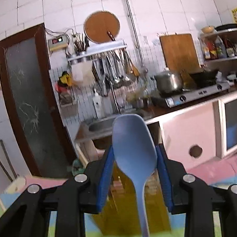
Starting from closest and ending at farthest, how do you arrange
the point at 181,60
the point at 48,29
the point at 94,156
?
1. the point at 94,156
2. the point at 48,29
3. the point at 181,60

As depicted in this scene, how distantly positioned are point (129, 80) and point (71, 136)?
0.843 meters

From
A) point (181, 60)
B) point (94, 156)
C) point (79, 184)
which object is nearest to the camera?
point (79, 184)

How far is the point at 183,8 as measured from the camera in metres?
1.543

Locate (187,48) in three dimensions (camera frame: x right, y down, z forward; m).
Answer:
(0.790, -0.810, 1.626)

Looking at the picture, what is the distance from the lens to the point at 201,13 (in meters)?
1.583

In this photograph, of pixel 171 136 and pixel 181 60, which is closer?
pixel 171 136

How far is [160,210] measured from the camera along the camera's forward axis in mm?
257

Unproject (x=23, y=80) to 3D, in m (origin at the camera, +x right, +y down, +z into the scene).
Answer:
(-1.045, -0.386, 1.500)

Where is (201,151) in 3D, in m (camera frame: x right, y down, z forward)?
(0.750, 0.317, 1.316)

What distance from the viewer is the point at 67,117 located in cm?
162.8

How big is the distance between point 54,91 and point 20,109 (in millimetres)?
475

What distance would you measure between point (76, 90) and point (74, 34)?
584 mm

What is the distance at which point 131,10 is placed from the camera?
1476mm

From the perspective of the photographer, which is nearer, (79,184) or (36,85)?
(79,184)

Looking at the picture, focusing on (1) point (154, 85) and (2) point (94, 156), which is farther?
(1) point (154, 85)

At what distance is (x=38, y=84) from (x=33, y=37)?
0.511m

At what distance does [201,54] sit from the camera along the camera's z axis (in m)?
1.678

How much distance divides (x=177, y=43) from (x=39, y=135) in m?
1.876

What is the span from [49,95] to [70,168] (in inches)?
30.07

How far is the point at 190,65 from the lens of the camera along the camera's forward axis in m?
1.662

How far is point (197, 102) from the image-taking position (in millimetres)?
1179

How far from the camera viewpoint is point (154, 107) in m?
1.413
